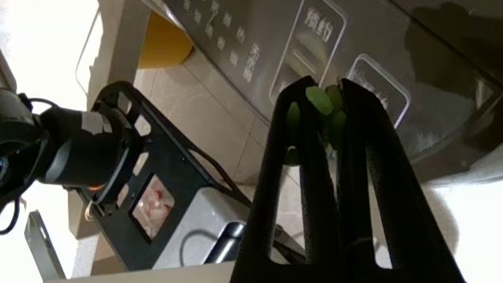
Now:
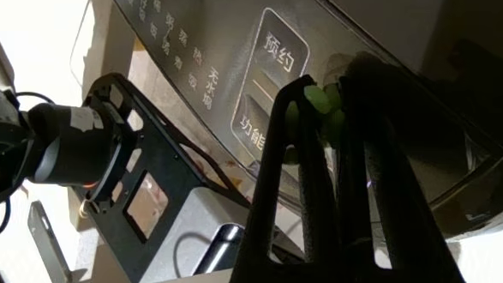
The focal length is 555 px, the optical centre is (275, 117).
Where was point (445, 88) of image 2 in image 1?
[465, 40]
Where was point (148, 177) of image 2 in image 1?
[155, 179]
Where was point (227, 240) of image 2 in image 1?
[233, 237]
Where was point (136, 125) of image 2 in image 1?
[144, 130]
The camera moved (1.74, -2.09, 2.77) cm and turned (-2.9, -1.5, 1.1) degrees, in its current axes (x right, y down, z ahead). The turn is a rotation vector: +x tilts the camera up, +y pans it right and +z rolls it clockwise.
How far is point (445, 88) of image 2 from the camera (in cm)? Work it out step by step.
In image 1: (465, 40)
Lens distortion: small
Without the rotation = (465, 40) rotated by (2.9, 1.5, -1.1) degrees = (481, 6)
Parallax in y = 6 - 88 = -82 px
Pixels from centre = 6 - 117 = -111 px
Depth = (focal length · move down - pixels from centre · move ahead) / parallax = (555 · (-2.09) - (-111) · 2.77) / (-82) = (-1159.95 - (-307.47)) / (-82) = -852.48 / (-82) = 10.4 cm
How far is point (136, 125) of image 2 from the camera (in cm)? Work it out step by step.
In image 1: (144, 130)
Lens distortion: small
Without the rotation = (144, 130) rotated by (2.9, 1.5, -1.1) degrees = (159, 104)
Parallax in x = 159 - 136 = 23 px
Pixels from centre = 159 - 275 = -116 px
Depth = (focal length · move right - pixels from centre · move ahead) / parallax = (555 · 1.74 - (-116) · 2.77) / 23 = (965.7 - (-321.32)) / 23 = 1287.02 / 23 = 56.0 cm
